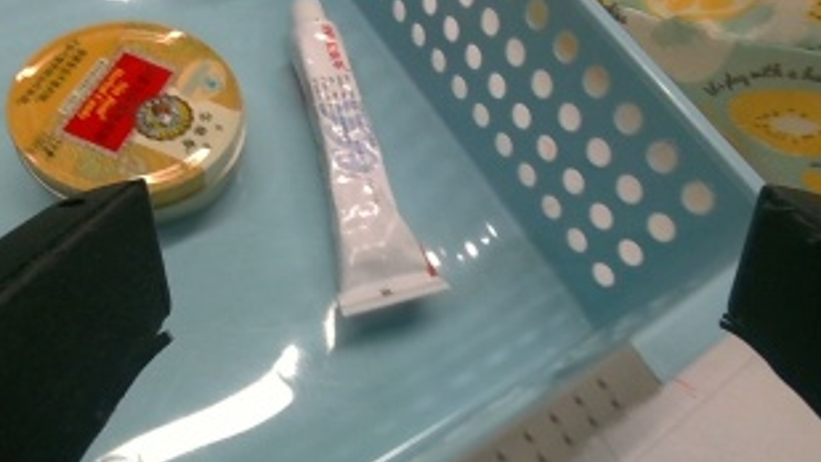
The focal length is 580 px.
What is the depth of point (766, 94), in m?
0.212
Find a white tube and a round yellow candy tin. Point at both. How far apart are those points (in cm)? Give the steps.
White tube: at (386, 274), depth ≈ 18.8 cm
Round yellow candy tin: at (126, 104), depth ≈ 18.5 cm
Difference across the image ≈ 10.0 cm
Depth difference = 18.8 - 18.5 = 0.3 cm
Total distance = √(difference across the image² + depth difference²) = √(10.0² + 0.3²) = 10.0 cm
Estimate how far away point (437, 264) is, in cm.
20.9
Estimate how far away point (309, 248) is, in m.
0.202
